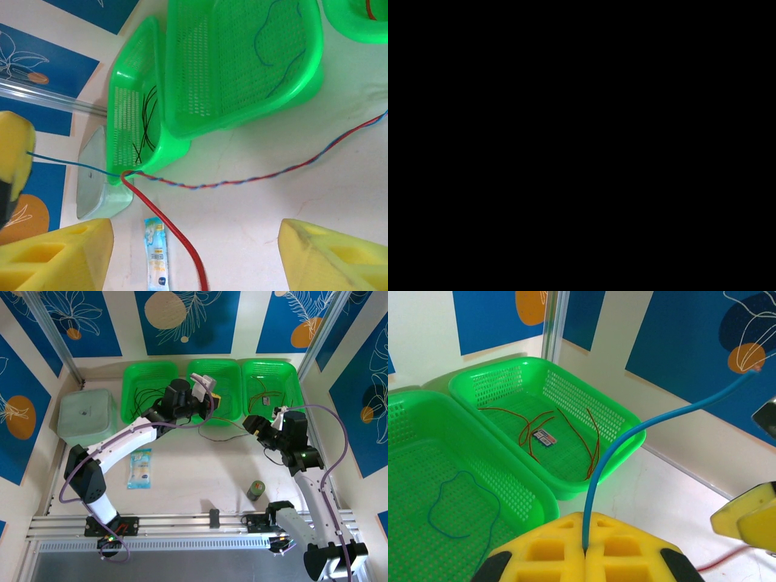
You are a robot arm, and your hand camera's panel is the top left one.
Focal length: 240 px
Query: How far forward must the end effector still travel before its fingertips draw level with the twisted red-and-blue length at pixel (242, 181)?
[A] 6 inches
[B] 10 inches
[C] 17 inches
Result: [B]
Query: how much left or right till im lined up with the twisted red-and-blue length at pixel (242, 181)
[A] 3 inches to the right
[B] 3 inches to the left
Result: [A]
